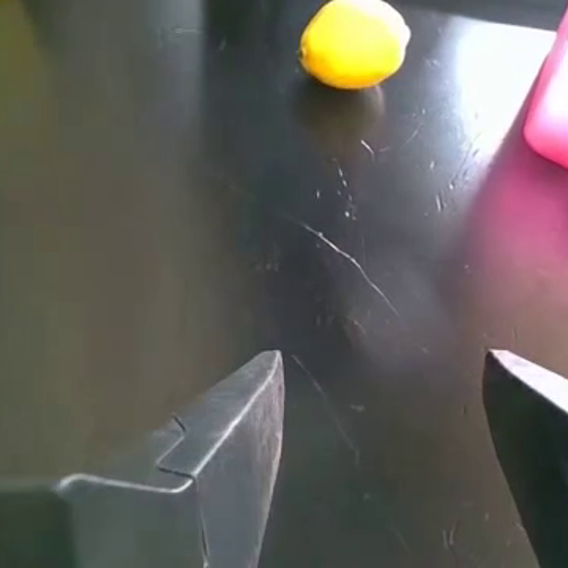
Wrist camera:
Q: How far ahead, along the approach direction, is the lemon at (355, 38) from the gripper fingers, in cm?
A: about 22.3 cm
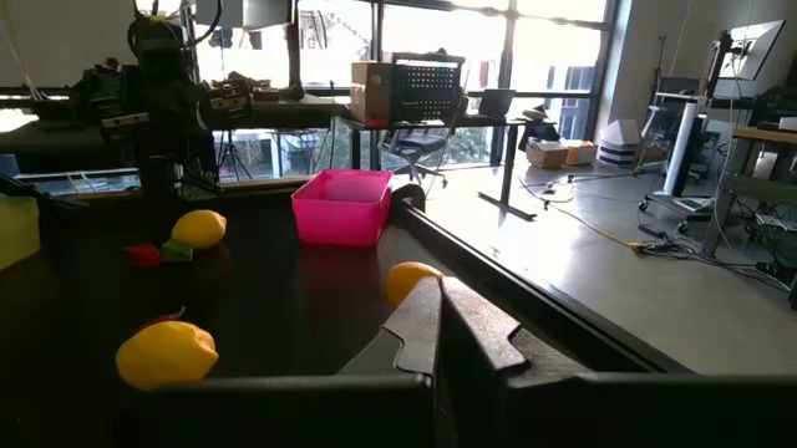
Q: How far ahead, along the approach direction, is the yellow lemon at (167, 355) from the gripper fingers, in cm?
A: about 14.4 cm
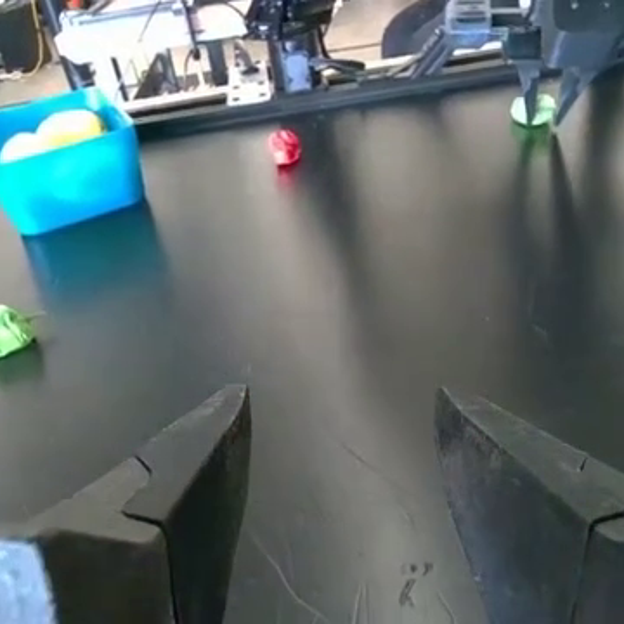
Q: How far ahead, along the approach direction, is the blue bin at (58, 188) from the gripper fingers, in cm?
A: about 34.9 cm
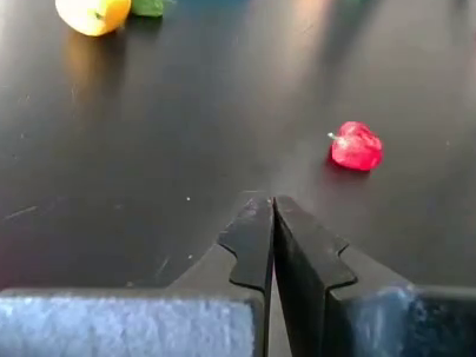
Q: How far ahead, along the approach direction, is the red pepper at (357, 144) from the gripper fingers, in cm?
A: about 14.2 cm
